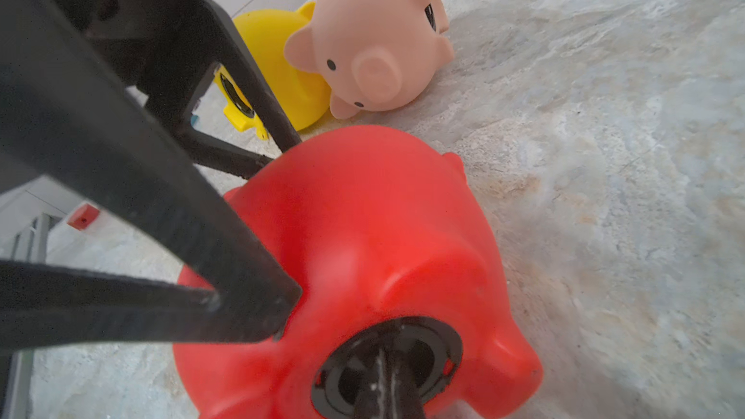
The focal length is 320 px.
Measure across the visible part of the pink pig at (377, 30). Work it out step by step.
Actual size ≈ 13.6 cm
Edges: (290, 64), (443, 5)
Apparent size = √((443 − 290)² + (64 − 5)²) = 164 px
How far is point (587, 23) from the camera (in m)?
0.24
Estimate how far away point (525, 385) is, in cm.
10.0
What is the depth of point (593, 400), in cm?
11.6
